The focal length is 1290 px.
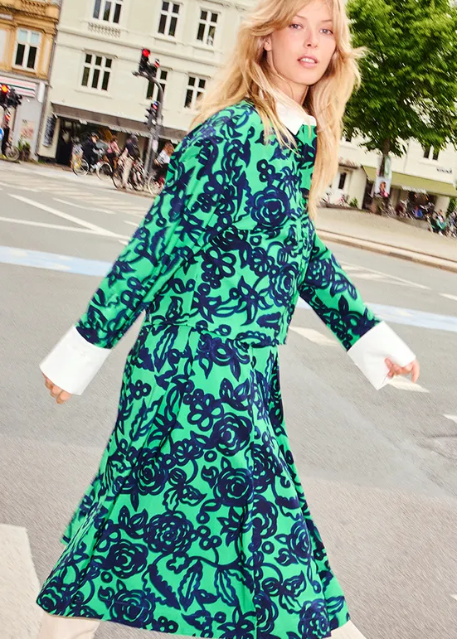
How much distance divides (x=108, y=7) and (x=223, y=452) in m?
61.8

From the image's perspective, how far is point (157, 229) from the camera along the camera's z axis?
3.02 meters

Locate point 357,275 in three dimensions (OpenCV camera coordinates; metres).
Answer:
(2.09, -0.71, 20.83)

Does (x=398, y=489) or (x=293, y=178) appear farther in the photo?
(x=398, y=489)

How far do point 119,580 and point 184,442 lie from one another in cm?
36

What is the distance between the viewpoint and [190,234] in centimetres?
304

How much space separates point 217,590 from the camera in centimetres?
298

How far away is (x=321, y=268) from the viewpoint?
335 centimetres

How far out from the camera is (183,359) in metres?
3.00

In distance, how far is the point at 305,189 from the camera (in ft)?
10.6

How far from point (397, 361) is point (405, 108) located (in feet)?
155

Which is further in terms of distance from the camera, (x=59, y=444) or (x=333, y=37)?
(x=59, y=444)

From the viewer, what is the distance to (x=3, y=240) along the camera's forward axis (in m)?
16.6

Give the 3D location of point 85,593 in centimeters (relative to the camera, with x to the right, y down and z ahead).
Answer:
(-33, 64, 302)

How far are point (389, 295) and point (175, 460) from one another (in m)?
15.3

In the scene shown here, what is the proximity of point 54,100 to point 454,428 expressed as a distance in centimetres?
5504

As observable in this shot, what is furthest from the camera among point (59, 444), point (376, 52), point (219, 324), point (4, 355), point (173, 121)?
point (173, 121)

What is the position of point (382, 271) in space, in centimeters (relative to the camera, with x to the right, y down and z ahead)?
(280, -87, 2340)

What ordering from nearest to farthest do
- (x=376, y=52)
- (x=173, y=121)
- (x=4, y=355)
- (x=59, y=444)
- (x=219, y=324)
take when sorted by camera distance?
(x=219, y=324) → (x=59, y=444) → (x=4, y=355) → (x=376, y=52) → (x=173, y=121)

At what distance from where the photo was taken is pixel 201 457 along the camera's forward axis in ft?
9.80

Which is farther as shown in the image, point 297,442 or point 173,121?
point 173,121

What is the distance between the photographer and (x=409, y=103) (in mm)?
49854

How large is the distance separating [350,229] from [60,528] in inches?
1372
